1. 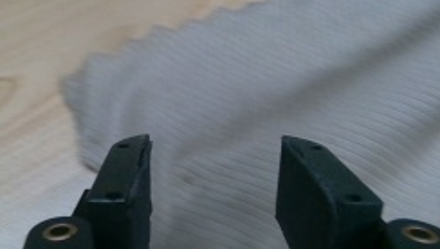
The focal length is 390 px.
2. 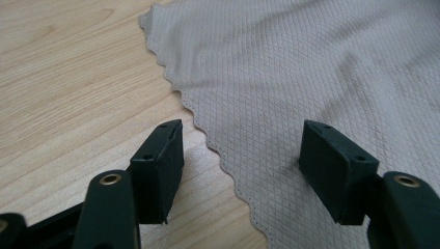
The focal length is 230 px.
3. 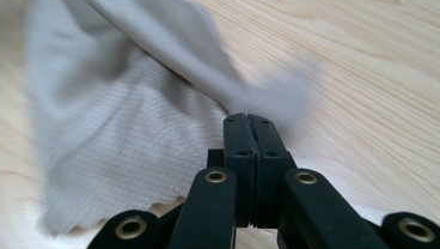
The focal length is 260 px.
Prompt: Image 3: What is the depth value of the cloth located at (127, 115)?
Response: ~149 millimeters

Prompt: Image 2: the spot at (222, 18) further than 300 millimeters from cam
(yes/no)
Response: No

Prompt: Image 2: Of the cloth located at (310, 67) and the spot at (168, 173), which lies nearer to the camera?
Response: The spot at (168, 173)

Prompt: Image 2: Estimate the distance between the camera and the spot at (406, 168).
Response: ~93 millimeters

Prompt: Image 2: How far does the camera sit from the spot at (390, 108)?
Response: ~121 millimeters

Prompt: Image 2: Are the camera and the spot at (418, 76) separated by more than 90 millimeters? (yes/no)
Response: Yes

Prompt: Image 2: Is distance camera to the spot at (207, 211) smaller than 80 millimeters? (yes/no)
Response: No

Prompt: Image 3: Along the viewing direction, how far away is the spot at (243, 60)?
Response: ~182 millimeters

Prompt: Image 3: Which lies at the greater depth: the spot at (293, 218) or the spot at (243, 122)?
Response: The spot at (243, 122)

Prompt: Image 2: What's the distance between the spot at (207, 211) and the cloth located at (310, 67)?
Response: ~104 millimeters

